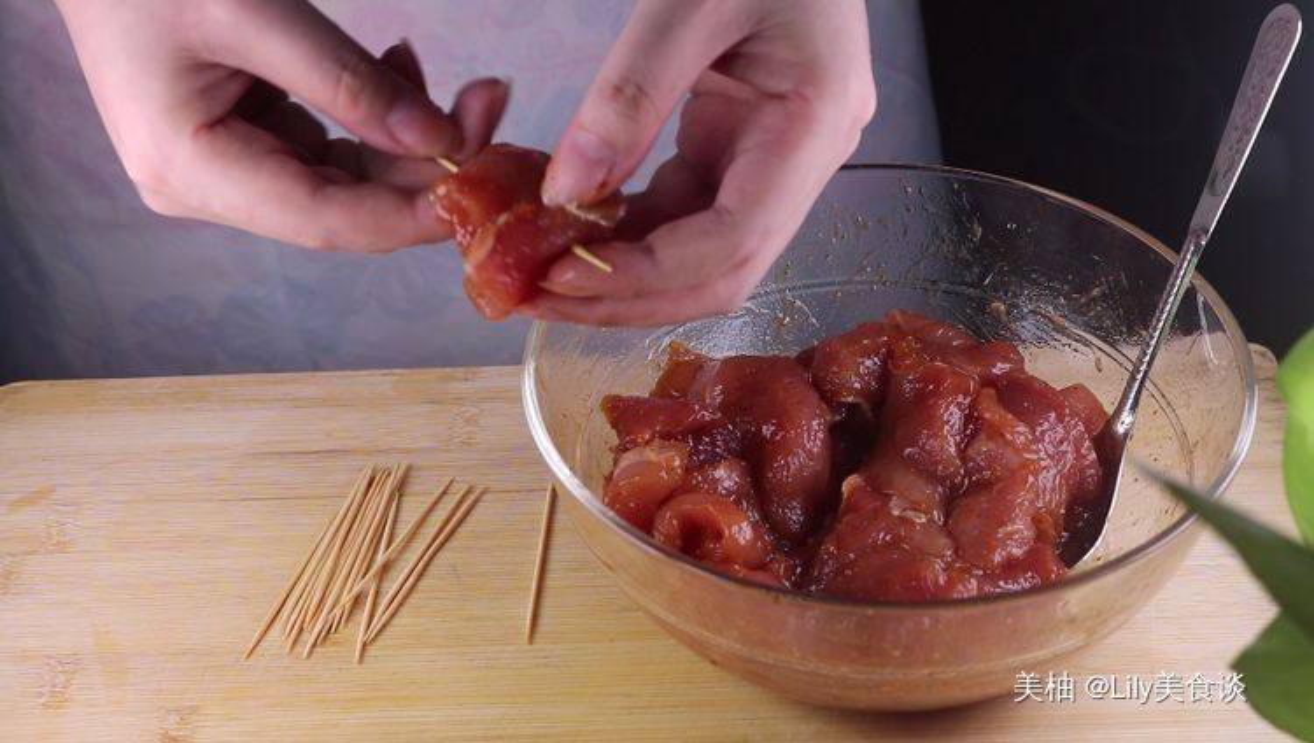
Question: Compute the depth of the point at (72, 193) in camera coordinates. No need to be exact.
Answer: Roughly 0.71 m.

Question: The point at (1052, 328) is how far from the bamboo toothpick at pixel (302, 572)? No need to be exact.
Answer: Roughly 0.22 m.

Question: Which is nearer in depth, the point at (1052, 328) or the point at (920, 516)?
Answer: The point at (920, 516).

